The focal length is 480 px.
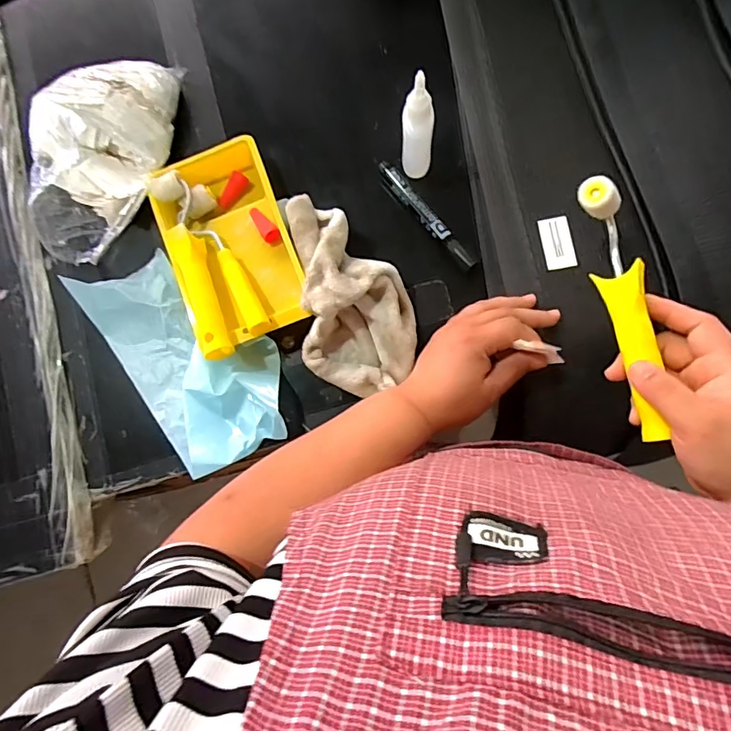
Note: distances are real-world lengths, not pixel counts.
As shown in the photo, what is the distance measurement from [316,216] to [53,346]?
0.31 metres

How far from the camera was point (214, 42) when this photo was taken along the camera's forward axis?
54.4 cm

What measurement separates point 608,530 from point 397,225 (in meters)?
0.35

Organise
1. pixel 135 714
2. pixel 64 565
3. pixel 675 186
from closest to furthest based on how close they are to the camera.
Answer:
pixel 135 714
pixel 675 186
pixel 64 565

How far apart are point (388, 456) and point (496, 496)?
159mm

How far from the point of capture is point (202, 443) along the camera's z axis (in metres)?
0.45

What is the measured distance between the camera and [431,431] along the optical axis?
16.16 inches

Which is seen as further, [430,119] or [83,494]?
[83,494]

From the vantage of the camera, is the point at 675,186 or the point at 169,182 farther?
the point at 169,182

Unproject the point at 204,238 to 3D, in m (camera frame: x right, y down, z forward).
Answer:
(-0.163, -0.128, 0.486)

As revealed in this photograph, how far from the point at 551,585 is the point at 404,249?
0.36 meters

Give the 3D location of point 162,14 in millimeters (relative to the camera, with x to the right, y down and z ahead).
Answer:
(-234, -405, 557)

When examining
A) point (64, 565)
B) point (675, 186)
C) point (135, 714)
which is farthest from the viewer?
point (64, 565)

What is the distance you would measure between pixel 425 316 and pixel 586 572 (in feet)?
1.03

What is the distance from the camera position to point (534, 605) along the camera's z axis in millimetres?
183

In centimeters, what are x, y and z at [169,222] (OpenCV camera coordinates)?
(-19.9, -14.4, 48.8)

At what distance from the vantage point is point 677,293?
416 millimetres

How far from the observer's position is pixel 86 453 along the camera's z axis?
1.598 ft

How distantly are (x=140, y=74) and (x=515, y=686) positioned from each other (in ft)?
1.98

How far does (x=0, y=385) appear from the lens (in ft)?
1.66

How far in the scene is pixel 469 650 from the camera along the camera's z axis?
0.17 m

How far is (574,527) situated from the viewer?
222 millimetres
